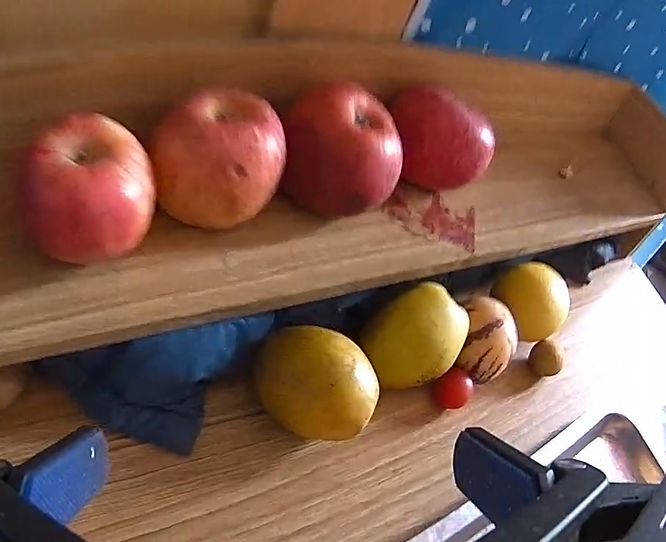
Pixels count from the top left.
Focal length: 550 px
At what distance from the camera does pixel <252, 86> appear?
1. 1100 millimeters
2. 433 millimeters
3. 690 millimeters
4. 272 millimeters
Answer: 4
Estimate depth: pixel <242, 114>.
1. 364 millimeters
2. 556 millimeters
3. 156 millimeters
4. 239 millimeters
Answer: 4
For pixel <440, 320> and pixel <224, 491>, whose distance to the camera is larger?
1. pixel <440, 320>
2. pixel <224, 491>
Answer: 1
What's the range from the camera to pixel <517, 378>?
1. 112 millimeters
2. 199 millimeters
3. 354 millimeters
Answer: 3
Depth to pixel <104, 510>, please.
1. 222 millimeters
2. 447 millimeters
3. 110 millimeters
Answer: 1
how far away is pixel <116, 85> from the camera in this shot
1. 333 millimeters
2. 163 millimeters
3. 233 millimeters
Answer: 3
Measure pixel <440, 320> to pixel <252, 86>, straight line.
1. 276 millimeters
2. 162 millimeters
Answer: 2
